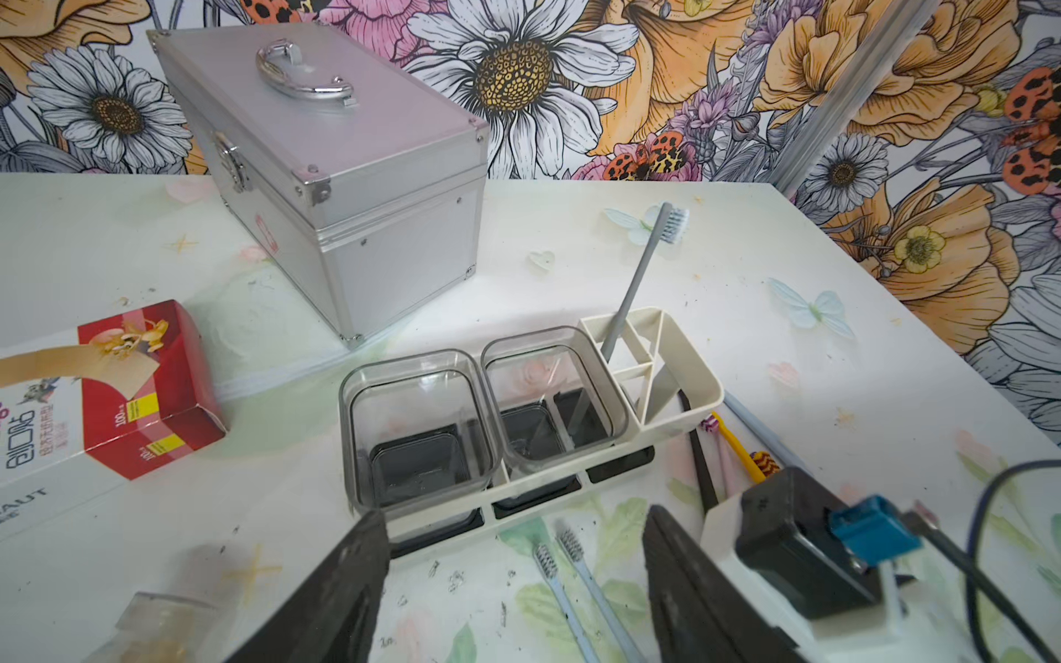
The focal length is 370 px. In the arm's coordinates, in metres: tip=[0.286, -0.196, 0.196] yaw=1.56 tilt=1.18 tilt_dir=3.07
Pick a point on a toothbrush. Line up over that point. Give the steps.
Toothbrush: at (547, 564)
Going straight down, the gripper lands at: (473, 608)
Offset right in the image: about 0.050 m
Offset up in the image: about 0.024 m
Image right, in the arm's axes = (cos(yaw), sin(yaw)) = (cos(1.56), sin(1.56)) = (0.011, 1.000)
Image up, in the arm's axes = (-sin(yaw), cos(yaw)) = (-1.000, 0.011)
Move = offset right * image right + offset up * image up = 0.050 * (0.011, 1.000) + 0.024 * (-1.000, 0.011) = (-0.023, 0.050) m
New position = tip + move = (0.286, -0.196) + (-0.023, 0.050) = (0.263, -0.146) m
Length of the move = sqrt((-0.023)^2 + 0.050^2) = 0.055 m
Lined up to begin with (within 0.02 m)? 0.055 >= 0.02, so no
